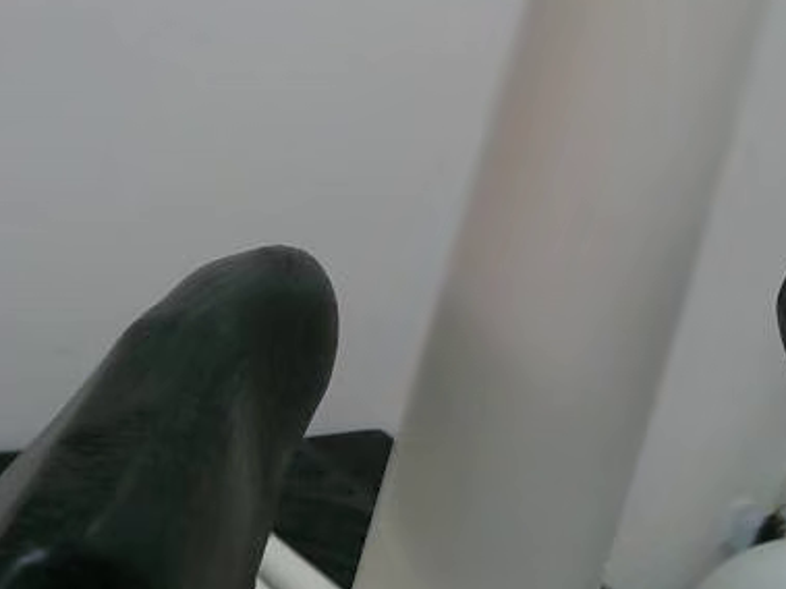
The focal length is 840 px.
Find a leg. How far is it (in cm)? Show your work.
Location: (544, 260)
Edge pixels: (468, 207), (688, 272)
Apparent size = √((688 - 468)² + (272 - 207)²) = 229 px
Physical size ≈ 2.9 cm
Distance from the camera = focal length × physical size / apparent size = 840 × 2.9 / 229 = 10.6 cm
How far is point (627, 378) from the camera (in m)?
0.102
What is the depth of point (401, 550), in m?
0.102
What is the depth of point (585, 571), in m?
0.104
